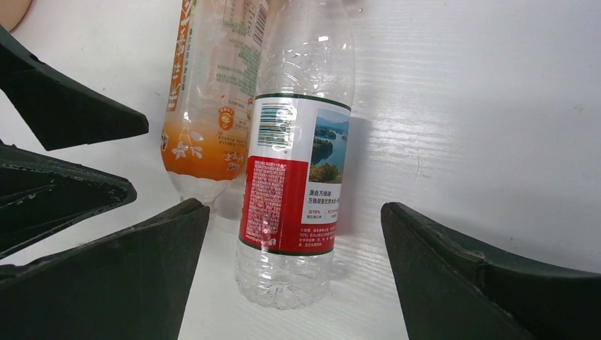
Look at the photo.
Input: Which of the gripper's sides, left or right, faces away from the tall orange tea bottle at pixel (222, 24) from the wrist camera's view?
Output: right
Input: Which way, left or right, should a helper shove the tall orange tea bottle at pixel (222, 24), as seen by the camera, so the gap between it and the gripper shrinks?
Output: right
